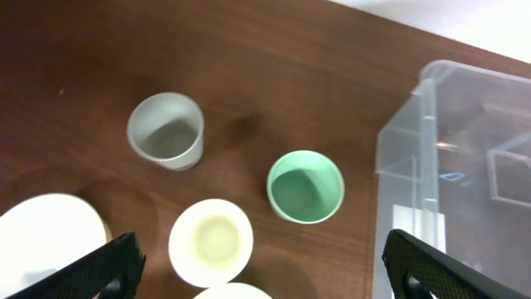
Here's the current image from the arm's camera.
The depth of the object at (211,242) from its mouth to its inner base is 8.4 centimeters.
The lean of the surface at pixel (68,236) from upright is 71°.
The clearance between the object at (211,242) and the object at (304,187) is 2.7 centimeters.
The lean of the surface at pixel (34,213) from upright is 33°.
